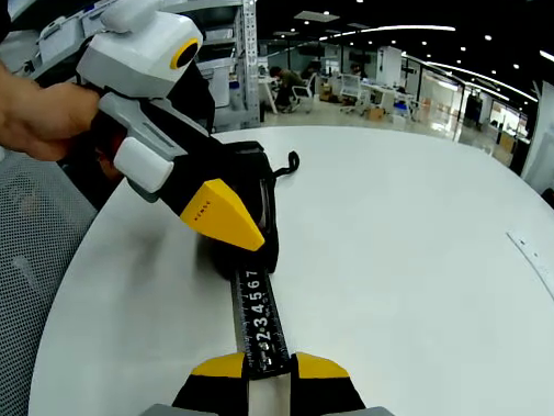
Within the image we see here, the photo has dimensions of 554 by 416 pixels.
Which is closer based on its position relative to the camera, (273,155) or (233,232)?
(233,232)

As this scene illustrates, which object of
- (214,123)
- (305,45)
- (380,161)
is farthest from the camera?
(305,45)

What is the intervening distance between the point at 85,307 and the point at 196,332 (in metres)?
0.115

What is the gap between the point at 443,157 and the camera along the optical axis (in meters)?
0.454

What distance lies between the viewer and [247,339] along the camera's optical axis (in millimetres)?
113

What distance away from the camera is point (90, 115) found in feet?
0.337

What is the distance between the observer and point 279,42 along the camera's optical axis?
4.602 meters

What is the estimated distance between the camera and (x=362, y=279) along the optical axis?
171mm

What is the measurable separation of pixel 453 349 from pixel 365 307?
0.083m

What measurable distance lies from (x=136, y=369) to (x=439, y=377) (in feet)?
0.675

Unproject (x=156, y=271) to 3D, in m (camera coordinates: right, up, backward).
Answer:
(-0.106, -0.053, -0.178)

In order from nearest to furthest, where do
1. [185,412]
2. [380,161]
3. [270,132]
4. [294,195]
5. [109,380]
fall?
[185,412] < [109,380] < [294,195] < [380,161] < [270,132]

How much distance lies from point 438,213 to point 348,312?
205mm

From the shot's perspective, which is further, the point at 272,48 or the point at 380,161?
the point at 272,48

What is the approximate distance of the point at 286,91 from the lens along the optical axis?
3.764 metres

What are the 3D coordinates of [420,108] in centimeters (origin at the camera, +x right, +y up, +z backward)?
(309.5, 227.8, -403.0)

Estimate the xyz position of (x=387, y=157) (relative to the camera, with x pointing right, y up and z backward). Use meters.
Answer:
(0.208, 0.100, -0.399)

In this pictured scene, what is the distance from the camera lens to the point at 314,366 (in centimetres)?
8.0

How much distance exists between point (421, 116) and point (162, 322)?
546.7 centimetres

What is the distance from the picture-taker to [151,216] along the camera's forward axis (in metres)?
0.247

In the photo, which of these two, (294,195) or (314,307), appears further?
(294,195)

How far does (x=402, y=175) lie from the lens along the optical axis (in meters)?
0.337

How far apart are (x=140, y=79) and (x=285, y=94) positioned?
13.736ft
